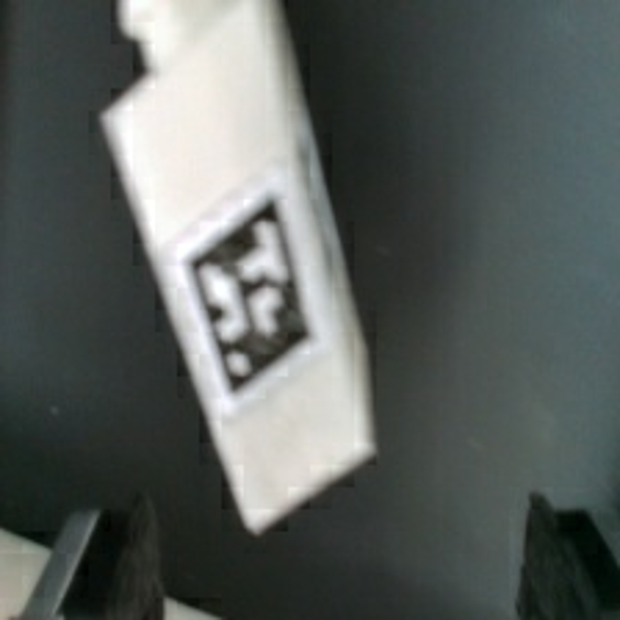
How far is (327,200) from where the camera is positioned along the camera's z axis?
11.5cm

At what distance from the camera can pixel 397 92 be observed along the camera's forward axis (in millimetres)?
108

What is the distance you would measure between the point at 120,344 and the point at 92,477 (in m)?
0.03

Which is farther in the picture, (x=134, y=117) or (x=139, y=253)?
(x=139, y=253)

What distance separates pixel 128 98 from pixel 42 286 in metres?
0.06

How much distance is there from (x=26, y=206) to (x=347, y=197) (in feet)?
0.28

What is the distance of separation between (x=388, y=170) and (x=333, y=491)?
0.06 metres

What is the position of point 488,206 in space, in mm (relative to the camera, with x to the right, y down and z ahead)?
(45, -15, 114)

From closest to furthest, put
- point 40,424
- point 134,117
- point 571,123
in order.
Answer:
point 134,117 → point 571,123 → point 40,424

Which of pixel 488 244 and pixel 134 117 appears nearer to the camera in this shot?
pixel 134 117

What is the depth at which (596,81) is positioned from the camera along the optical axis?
107 millimetres

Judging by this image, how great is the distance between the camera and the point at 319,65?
4.22 inches

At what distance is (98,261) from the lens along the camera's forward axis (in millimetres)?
120

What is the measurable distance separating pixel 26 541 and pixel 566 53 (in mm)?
174

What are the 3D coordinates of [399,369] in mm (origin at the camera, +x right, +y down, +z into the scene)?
(25, 10, 125)

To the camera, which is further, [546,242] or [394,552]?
[394,552]

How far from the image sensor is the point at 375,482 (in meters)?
0.13

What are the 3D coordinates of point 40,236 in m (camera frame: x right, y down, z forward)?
(-0.074, -0.010, 0.118)

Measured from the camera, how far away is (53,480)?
0.443 feet

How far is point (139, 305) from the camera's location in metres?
0.12

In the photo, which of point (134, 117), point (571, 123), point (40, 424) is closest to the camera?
point (134, 117)

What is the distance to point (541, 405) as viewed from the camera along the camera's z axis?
5.00 inches

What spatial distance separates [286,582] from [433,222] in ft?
0.26
